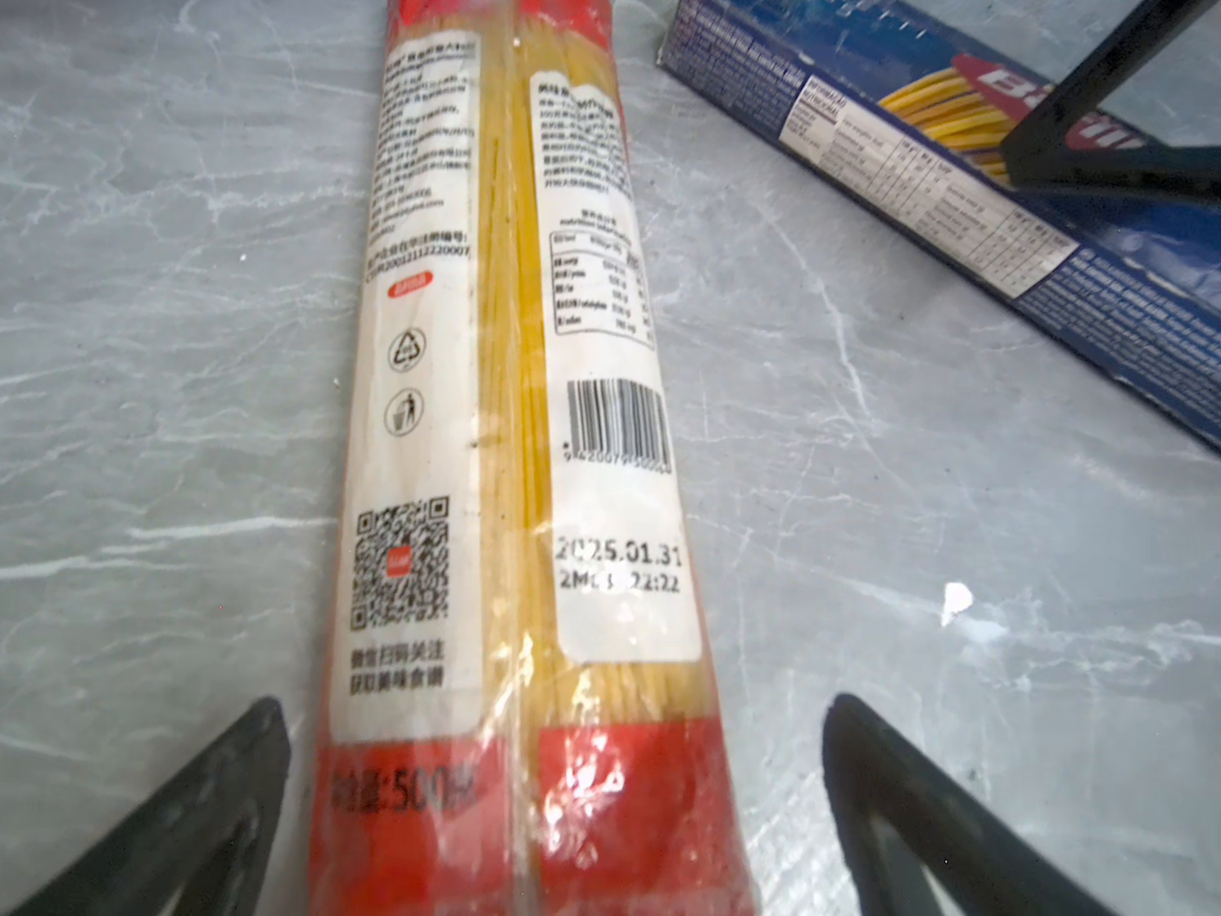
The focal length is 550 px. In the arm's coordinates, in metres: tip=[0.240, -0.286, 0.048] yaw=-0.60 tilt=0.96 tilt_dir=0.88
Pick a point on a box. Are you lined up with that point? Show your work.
Box: pixel (1209, 303)
Where the gripper would land if lowered straight down: (551, 733)
Gap right in the picture: about 0.191 m
Gap up in the picture: about 0.100 m
Picture right, in the arm's axes = (cos(yaw), sin(yaw)) = (cos(-0.60), sin(-0.60)) = (0.825, -0.565)
Picture up, in the arm's axes = (-sin(yaw), cos(yaw)) = (0.565, 0.825)
Move = gap right * picture right + gap up * picture up = 0.191 * (0.825, -0.565) + 0.100 * (0.565, 0.825) = (0.214, -0.025) m
New position = tip + move = (0.240, -0.286) + (0.214, -0.025) = (0.454, -0.311) m
Distance to move = sqrt(0.214^2 + (-0.025)^2) = 0.215 m
Lined up (within 0.02 m)? 0.215 >= 0.02, so no
